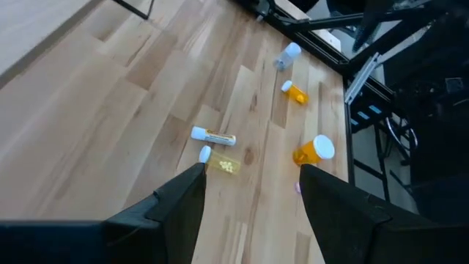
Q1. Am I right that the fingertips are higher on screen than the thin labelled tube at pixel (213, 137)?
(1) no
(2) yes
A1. 1

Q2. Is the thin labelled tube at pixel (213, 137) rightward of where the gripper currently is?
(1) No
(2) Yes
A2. 1

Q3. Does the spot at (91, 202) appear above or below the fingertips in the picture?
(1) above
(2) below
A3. 2

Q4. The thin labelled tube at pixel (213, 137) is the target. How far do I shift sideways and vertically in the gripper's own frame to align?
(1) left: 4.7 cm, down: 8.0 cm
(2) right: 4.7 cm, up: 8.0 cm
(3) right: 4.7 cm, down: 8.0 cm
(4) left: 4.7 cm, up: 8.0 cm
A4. 1

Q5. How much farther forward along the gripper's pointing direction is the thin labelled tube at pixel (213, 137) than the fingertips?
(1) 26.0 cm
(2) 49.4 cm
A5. 1

